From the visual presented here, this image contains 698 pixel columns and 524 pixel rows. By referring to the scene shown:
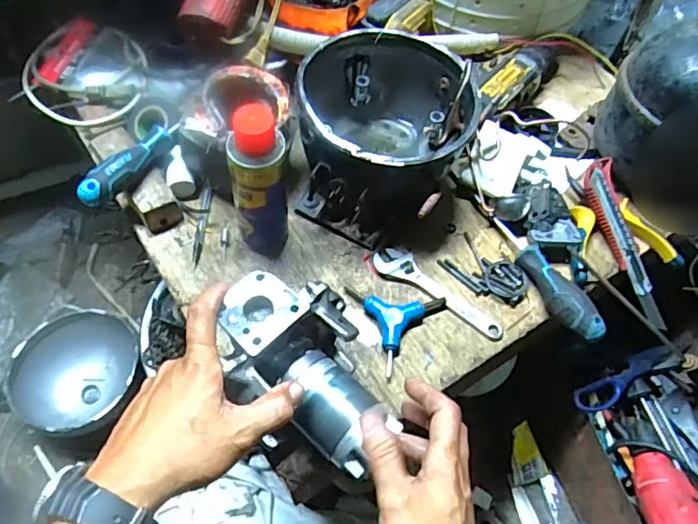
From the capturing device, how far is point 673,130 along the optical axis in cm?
55.2

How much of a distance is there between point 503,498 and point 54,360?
0.663 metres

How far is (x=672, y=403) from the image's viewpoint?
2.429 feet

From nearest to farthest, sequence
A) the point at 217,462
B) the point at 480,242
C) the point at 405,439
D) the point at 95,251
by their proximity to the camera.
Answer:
the point at 217,462 → the point at 405,439 → the point at 480,242 → the point at 95,251

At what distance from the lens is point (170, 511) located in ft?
2.307

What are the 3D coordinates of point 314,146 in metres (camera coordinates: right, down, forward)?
(-0.035, -0.118, 0.564)

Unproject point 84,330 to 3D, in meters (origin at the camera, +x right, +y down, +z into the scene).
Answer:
(-0.396, 0.103, 0.816)

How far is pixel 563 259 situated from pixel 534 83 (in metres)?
0.241

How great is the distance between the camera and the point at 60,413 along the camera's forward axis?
0.760 metres

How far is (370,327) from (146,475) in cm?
26.7

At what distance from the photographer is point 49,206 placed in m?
0.950

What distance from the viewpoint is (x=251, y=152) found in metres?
0.455

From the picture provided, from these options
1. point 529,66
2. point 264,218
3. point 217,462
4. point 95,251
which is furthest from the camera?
point 95,251

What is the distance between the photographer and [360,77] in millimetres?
616

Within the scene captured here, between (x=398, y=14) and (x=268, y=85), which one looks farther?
(x=398, y=14)

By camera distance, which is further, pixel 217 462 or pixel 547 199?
pixel 547 199

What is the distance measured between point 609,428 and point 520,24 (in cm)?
55.3

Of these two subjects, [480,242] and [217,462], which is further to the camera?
[480,242]

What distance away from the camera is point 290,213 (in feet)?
2.002

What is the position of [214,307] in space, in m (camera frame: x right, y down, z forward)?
(-0.100, 0.034, 0.405)

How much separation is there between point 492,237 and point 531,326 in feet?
0.353

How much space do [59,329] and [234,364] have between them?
523 millimetres

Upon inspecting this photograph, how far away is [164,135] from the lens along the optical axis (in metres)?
0.578
